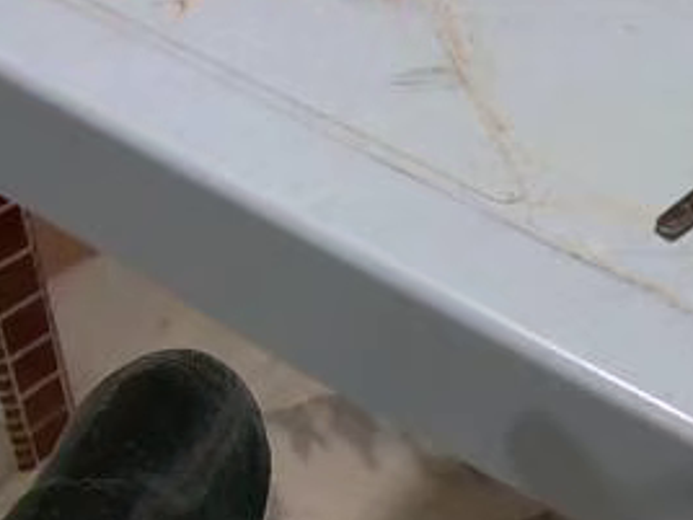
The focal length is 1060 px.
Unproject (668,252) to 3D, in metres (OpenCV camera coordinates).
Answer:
(0.065, -0.002, 0.208)

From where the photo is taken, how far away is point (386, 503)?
0.99 m

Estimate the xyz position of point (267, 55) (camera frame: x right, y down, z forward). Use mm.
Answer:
(-17, -46, 255)

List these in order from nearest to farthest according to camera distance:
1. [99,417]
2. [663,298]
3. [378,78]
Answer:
[99,417]
[663,298]
[378,78]

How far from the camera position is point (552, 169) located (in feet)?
0.75

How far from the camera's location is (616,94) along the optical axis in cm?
25.2

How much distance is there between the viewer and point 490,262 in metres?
0.20

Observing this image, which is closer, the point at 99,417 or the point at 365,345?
the point at 99,417

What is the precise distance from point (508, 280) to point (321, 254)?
0.04 metres

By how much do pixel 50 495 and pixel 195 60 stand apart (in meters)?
0.19

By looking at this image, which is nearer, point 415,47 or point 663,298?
point 663,298

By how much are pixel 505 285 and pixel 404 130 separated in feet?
0.17

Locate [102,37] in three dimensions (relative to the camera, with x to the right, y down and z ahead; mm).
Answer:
(-54, -49, 257)

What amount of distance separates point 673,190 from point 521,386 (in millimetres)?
64

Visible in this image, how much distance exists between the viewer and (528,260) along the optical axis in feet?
0.67

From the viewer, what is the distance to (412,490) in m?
1.00

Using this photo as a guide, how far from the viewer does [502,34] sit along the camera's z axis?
0.27m

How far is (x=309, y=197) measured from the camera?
0.22 metres

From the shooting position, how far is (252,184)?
0.22 meters

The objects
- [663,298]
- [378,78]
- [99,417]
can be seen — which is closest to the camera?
[99,417]

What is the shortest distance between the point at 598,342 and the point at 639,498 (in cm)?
3.0

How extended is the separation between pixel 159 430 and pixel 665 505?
0.409 feet
